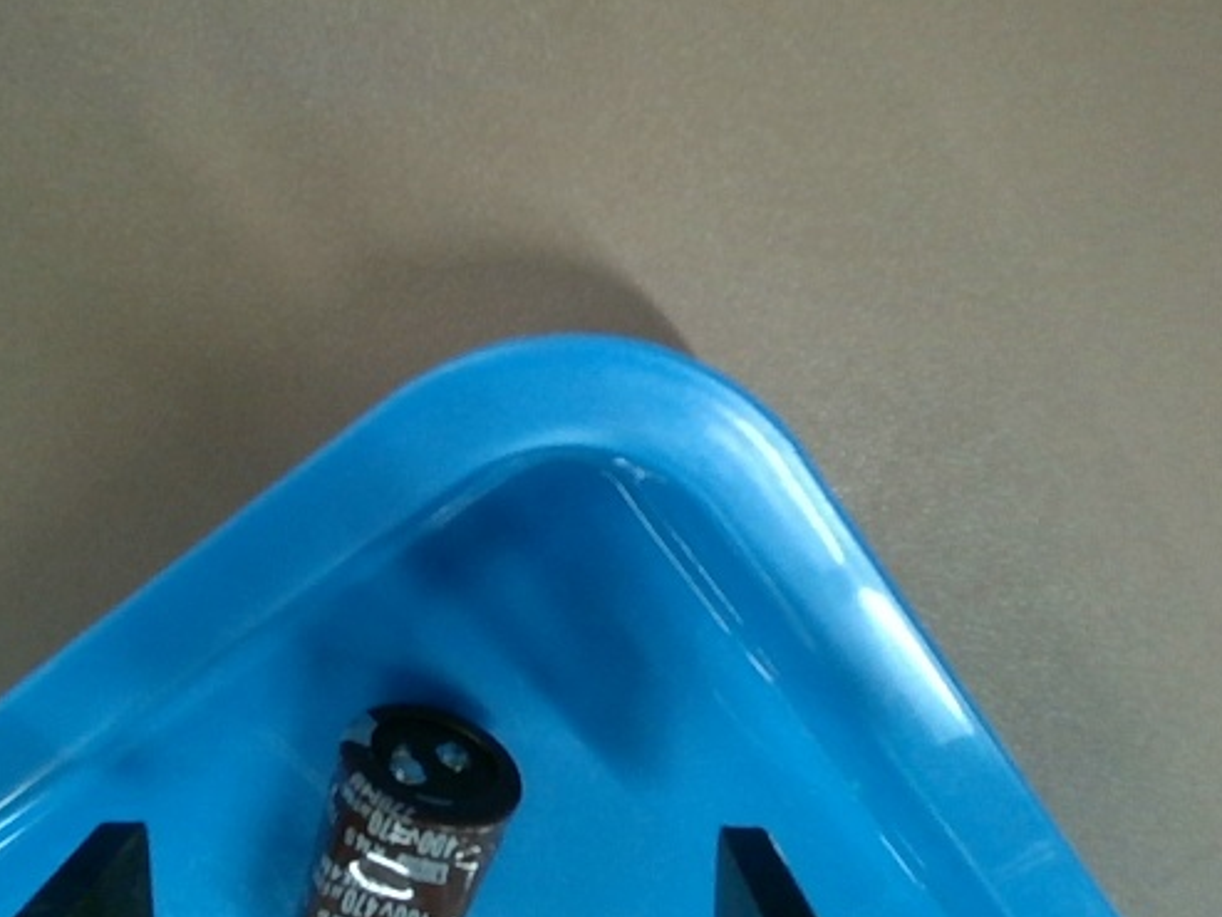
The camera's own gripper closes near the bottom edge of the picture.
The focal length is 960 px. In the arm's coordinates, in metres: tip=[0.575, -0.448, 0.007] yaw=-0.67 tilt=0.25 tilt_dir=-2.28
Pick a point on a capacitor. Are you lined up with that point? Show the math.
Capacitor: pixel (392, 890)
Going straight down, the gripper lands at: (433, 879)
Error right in the picture: about -0.005 m
Error up in the picture: about 0.013 m
Picture right, in the arm's axes = (cos(yaw), sin(yaw)) = (cos(-0.67), sin(-0.67)) = (0.784, -0.621)
Picture up, in the arm's axes = (-sin(yaw), cos(yaw)) = (0.621, 0.784)
Move = error right * picture right + error up * picture up = -0.005 * (0.784, -0.621) + 0.013 * (0.621, 0.784) = (0.004, 0.013) m
Target = tip + move = (0.575, -0.448) + (0.004, 0.013) = (0.579, -0.435) m
Distance to move = sqrt(0.004^2 + 0.013^2) = 0.014 m
Lined up (within 0.02 m)? 0.014 < 0.02, so yes
